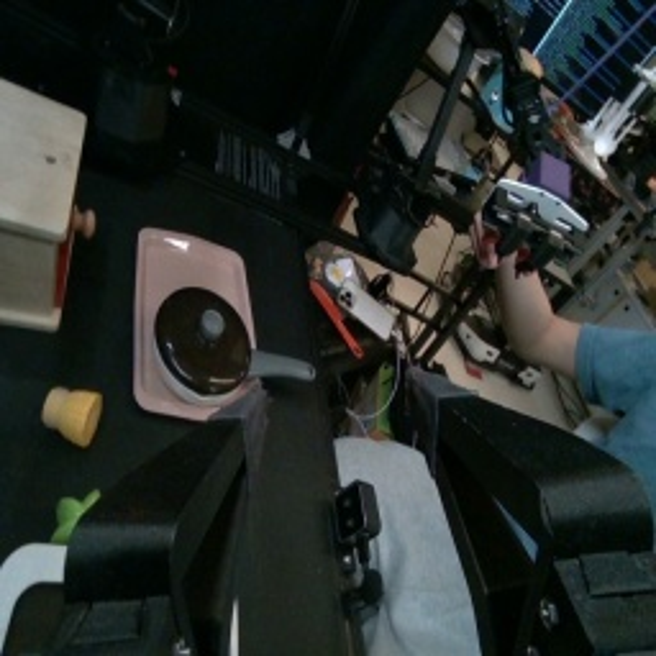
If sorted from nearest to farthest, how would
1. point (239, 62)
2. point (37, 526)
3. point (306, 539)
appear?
point (37, 526) → point (306, 539) → point (239, 62)

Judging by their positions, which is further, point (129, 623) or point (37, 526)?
point (37, 526)

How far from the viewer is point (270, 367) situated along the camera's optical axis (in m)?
0.423

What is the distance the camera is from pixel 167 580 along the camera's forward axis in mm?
68

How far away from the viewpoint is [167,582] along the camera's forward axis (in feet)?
0.225

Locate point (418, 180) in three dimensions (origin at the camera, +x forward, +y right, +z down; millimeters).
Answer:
(646, 146, -181)

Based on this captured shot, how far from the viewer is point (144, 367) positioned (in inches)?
14.44

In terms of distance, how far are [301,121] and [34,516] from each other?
0.536 meters

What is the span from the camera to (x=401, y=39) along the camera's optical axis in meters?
0.578

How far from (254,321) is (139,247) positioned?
137 mm

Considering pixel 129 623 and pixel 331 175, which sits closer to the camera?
pixel 129 623

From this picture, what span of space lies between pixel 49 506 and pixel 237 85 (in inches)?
18.94

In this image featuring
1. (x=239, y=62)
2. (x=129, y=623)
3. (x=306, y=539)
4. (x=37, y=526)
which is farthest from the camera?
(x=239, y=62)

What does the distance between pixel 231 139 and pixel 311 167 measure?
13.3cm

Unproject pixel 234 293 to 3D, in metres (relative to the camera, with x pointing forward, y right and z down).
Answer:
(0.471, -0.109, -0.033)

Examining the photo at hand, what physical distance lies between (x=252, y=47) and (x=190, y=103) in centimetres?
10.7

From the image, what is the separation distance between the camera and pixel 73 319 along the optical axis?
14.04 inches

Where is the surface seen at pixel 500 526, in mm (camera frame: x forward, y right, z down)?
(109, 47, 40)

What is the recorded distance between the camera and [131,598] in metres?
0.069

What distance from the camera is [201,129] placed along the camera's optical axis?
57.6 cm

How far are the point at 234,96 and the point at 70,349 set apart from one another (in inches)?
15.16

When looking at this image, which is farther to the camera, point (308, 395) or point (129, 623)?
point (308, 395)

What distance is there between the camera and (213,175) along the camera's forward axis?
21.32 inches
